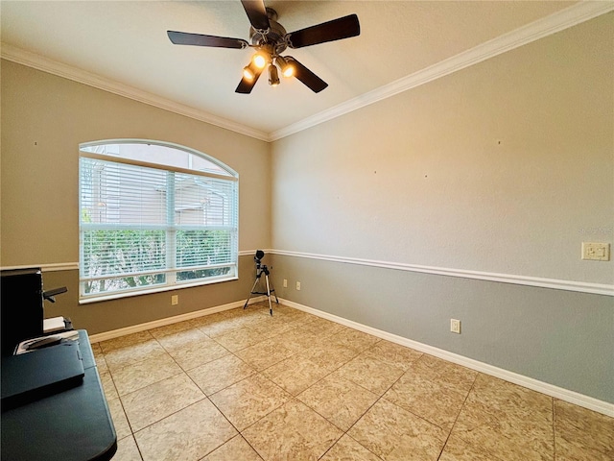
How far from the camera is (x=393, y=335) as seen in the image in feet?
8.91

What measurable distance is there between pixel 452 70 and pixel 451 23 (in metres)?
0.49

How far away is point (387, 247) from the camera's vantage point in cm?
279

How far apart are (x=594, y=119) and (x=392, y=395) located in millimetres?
2433

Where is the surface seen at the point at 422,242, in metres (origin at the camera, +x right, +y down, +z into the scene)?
(1.18, 0.12, 2.53)

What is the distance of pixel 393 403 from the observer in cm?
178

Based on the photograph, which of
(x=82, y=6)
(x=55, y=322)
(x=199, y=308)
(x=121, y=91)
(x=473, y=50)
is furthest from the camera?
(x=199, y=308)

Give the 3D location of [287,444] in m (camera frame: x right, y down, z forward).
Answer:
(-0.12, 1.26, 1.46)

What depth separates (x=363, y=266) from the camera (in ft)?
9.85

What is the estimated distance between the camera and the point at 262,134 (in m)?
4.04

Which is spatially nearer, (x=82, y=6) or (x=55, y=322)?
(x=55, y=322)

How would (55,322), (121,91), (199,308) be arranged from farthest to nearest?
(199,308) → (121,91) → (55,322)

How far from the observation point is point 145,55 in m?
2.24

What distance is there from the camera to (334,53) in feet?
7.23

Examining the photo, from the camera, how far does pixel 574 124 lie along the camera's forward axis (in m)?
1.78

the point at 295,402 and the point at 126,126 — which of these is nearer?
the point at 295,402

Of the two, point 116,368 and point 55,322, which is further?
point 116,368

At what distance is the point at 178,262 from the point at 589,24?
441cm

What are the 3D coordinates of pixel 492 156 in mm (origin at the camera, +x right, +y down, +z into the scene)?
(1589, -636, 2113)

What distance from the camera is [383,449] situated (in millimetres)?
1425

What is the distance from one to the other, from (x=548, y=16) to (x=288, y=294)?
12.9ft

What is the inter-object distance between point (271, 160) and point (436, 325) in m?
3.34

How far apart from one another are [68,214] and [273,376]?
101 inches
